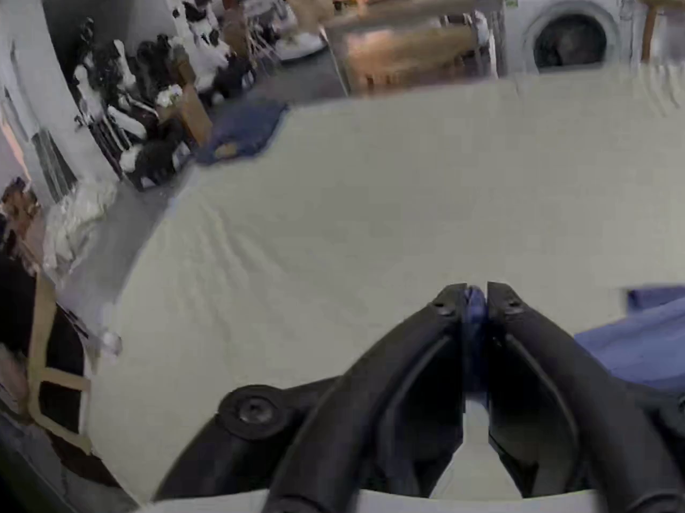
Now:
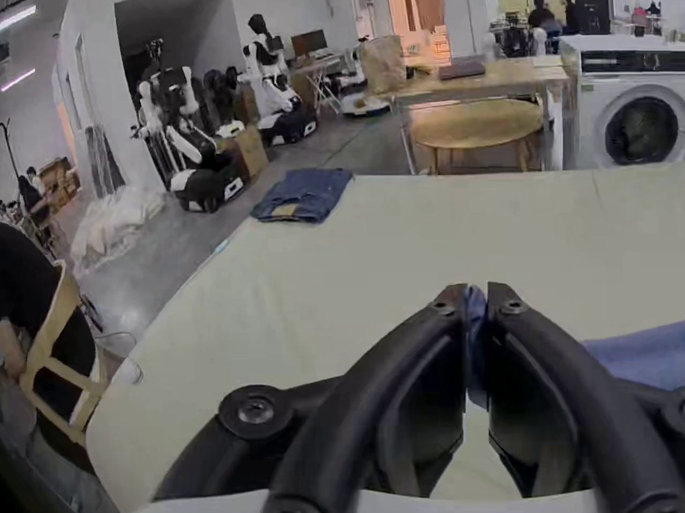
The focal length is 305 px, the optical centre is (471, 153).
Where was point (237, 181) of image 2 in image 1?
[183, 147]
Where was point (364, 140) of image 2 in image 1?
[303, 85]
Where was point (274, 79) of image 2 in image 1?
[206, 37]
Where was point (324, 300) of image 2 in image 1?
[270, 219]
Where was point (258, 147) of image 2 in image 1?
[200, 110]
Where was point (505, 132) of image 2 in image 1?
[437, 54]
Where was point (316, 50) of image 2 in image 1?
[245, 0]
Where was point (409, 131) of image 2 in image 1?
[341, 61]
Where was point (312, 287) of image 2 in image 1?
[258, 211]
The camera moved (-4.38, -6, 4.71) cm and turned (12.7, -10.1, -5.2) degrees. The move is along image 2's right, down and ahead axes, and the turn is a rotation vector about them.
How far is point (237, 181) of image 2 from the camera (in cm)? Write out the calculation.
Same point in image 1: (183, 147)
Lens distortion: too large to triangulate
Estimated depth ≈ 210.5 cm
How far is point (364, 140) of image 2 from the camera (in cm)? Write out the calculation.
Same point in image 1: (303, 85)
Lens distortion: too large to triangulate
Estimated depth ≈ 292.2 cm
